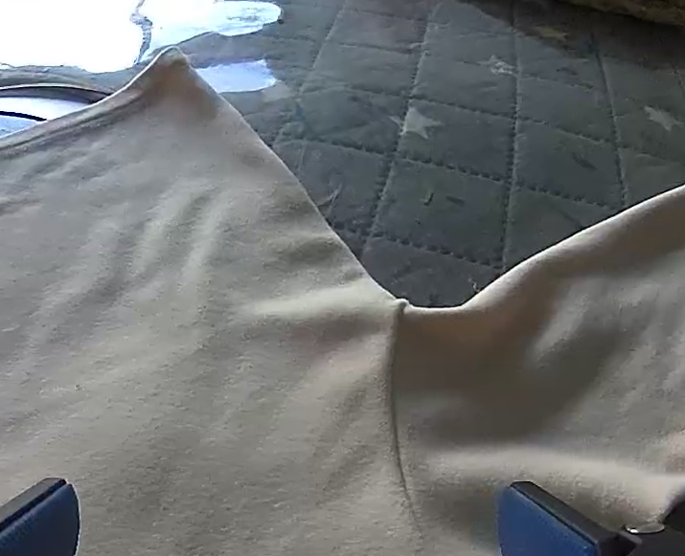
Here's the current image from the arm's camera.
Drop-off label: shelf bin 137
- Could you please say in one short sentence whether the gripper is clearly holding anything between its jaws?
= The jaws are apart over the cream fabric, and nothing is clearly gripped between them.
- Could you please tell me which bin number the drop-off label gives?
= Bin 137
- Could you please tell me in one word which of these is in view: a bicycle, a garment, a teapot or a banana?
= Garment
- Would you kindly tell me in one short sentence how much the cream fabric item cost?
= I'm sorry, but the price can't be told from the photo.
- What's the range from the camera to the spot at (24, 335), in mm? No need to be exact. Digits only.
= 224
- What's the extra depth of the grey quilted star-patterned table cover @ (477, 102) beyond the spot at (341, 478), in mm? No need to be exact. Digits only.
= 166
